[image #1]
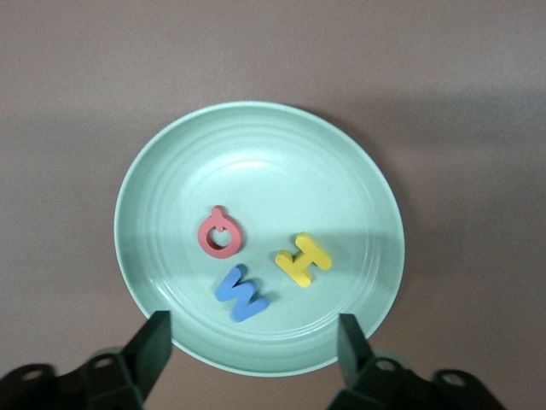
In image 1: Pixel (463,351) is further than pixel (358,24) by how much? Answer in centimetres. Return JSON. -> {"estimate_cm": 5}
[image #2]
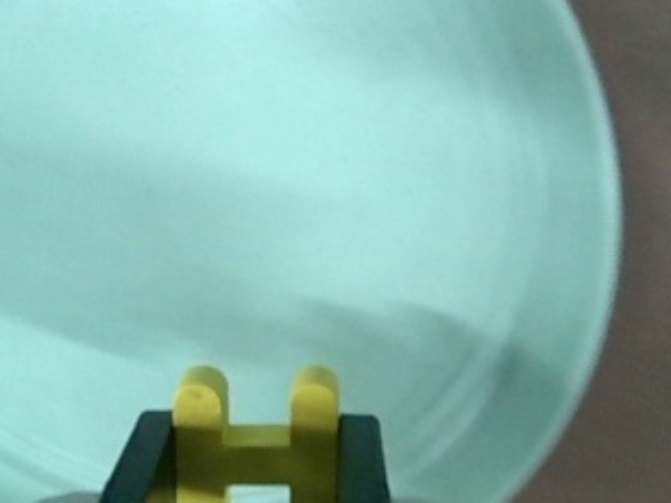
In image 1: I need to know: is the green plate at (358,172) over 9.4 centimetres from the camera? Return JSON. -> {"estimate": true}
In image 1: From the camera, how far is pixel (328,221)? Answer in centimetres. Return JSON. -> {"estimate_cm": 23}
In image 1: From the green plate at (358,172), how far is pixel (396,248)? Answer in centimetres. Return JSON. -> {"estimate_cm": 6}
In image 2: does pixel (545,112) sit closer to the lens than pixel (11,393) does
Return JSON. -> {"estimate": true}
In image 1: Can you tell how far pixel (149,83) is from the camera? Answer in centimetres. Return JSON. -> {"estimate_cm": 23}
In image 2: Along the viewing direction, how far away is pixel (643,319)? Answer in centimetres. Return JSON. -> {"estimate_cm": 20}
